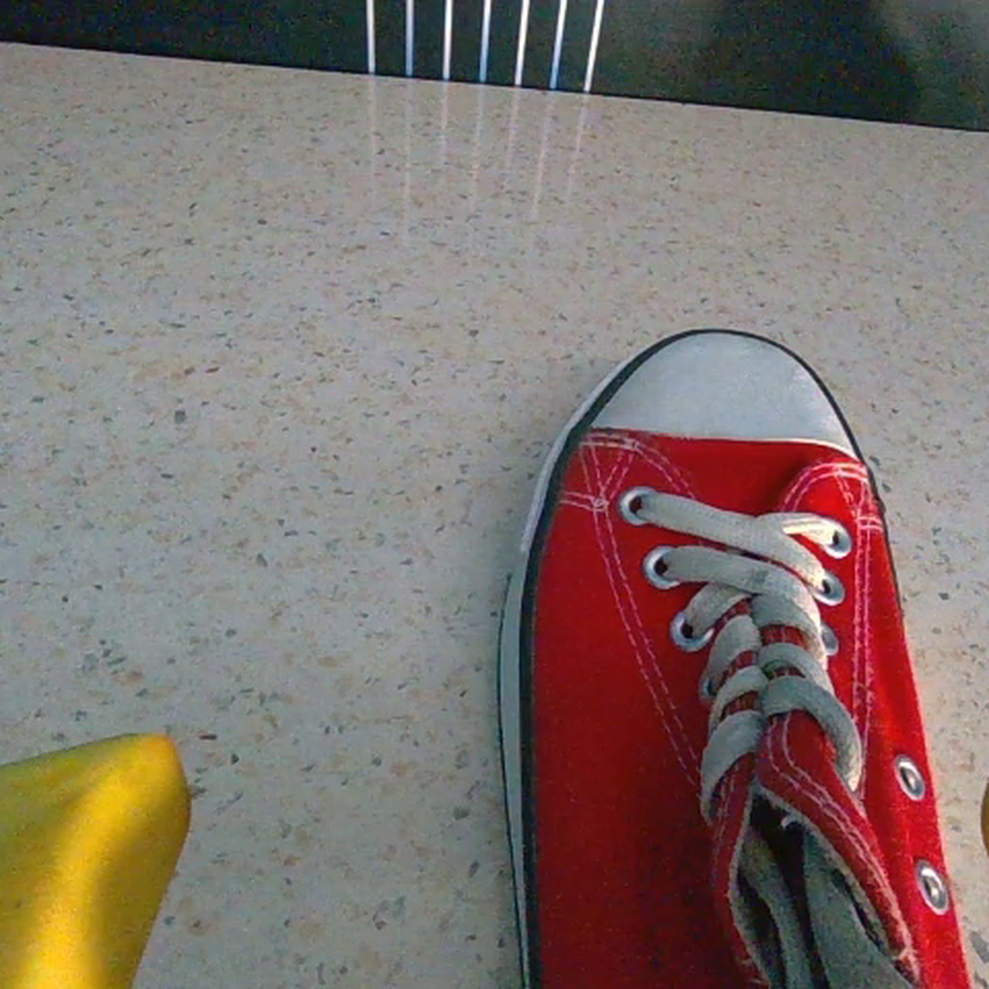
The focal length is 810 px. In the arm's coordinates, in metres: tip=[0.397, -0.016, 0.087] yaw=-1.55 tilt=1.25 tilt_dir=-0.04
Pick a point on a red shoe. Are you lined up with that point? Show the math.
Red shoe: pixel (724, 802)
Where the gripper would land, going straight down: (530, 914)
Gap right in the image ≈ 0.025 m
Gap up in the image ≈ 0.008 m
Image right, in the arm's axes = (cos(yaw), sin(yaw)) = (cos(-1.55), sin(-1.55)) = (0.021, -1.000)
Image up, in the arm's axes = (-sin(yaw), cos(yaw)) = (1.000, 0.021)
Move = gap right × image right + gap up × image up = 0.025 × (0.021, -1.000) + 0.008 × (1.000, 0.021) = (0.009, -0.025) m
New position = tip + move = (0.397, -0.016) + (0.009, -0.025) = (0.406, -0.041) m
Distance to move = √(0.009² + (-0.025)²) = 0.027 m
Lined up (within 0.02 m)? 0.027 ≥ 0.02, so no
